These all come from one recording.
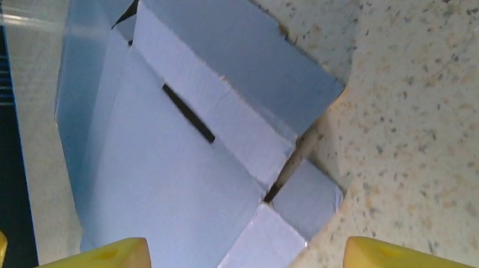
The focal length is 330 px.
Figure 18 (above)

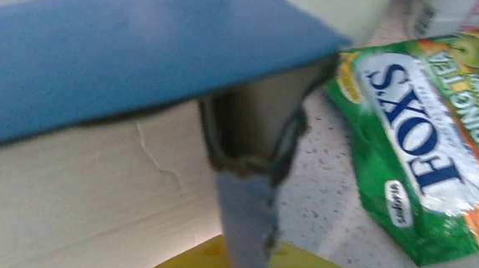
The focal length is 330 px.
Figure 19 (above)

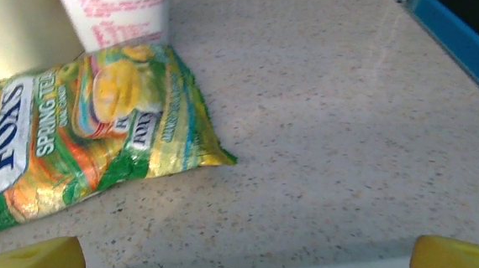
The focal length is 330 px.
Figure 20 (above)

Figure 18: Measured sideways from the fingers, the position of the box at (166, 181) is 4.9 cm to the left.
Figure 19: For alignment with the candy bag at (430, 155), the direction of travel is right.
